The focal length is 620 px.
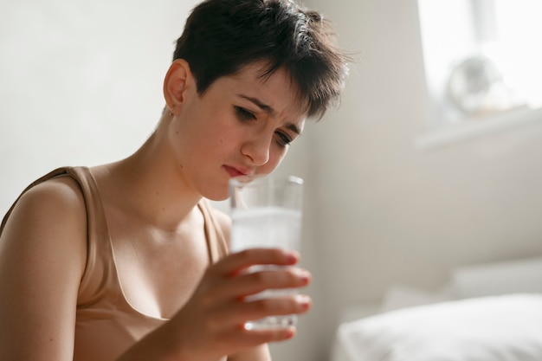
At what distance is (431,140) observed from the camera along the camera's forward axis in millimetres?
2713

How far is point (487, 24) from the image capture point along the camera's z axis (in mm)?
2973

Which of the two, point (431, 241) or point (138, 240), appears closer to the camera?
point (138, 240)

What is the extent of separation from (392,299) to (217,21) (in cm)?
182

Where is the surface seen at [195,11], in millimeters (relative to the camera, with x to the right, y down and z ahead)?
(-153, -342, 1251)

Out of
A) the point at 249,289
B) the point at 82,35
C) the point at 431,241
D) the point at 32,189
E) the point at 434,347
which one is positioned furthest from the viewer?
the point at 431,241

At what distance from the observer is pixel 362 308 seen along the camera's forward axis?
295cm

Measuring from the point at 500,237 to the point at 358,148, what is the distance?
0.84m

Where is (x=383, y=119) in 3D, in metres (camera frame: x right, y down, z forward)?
(0.54, -0.29, 2.94)

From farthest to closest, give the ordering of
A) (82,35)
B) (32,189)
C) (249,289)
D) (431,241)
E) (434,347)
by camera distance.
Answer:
(431,241)
(82,35)
(434,347)
(32,189)
(249,289)

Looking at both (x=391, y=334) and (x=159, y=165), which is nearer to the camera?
(x=159, y=165)

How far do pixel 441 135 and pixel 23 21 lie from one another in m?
1.74

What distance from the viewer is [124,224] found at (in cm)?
124

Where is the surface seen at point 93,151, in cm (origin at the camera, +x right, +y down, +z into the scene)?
(-55, -9, 192)

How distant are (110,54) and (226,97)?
3.22 feet

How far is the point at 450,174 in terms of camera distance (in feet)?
8.75

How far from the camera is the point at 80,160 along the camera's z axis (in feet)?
6.11

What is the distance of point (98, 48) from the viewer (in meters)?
1.97

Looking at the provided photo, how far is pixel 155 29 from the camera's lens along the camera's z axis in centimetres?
226

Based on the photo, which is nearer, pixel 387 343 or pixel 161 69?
pixel 387 343

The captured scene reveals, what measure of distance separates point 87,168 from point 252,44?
42 cm

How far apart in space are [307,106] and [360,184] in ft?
5.98

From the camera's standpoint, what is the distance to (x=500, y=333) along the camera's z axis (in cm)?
156
